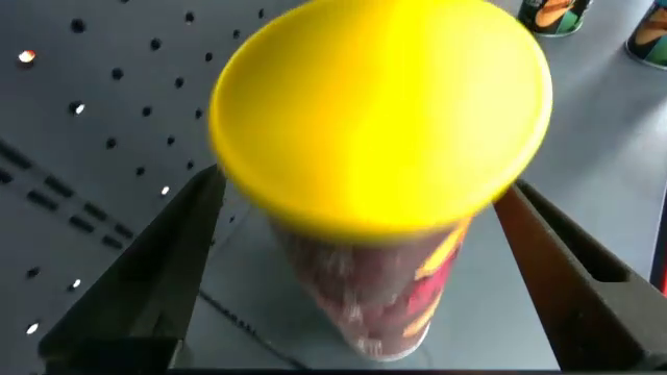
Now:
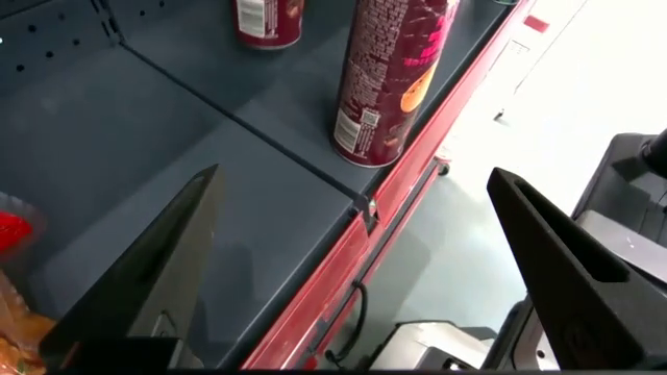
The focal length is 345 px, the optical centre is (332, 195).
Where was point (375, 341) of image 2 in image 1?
out of view
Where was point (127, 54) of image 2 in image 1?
[202, 309]
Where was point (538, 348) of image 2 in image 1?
out of view
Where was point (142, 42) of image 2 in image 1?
[216, 283]
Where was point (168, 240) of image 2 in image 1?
on the gripper
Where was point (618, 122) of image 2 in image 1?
out of view
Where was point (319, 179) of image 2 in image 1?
out of view
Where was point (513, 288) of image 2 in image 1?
out of view
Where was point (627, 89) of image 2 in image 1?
out of view
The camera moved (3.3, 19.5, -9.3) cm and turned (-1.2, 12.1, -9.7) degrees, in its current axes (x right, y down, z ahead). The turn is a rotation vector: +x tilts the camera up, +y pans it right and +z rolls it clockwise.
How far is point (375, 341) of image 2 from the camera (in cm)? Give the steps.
Match in image 1: out of view, so can't triangulate
Depth: about 107.9 cm
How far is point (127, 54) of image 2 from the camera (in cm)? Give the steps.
Match in image 1: (202, 309)
Lens distortion: small
Corrected for the turn = (202, 309) rotated by (1.2, -12.1, 9.7) degrees = (92, 281)
Parallax in y = 281 - 54 = 227 px
Pixels from centre = 281 - 195 = 86 px
Depth = (focal length * move down - pixels from centre * move ahead) / parallax = (345 * 19.5 - 86 * (-9.3)) / 227 = (6727.5 - (-799.8)) / 227 = 7527.3 / 227 = 33.2 cm
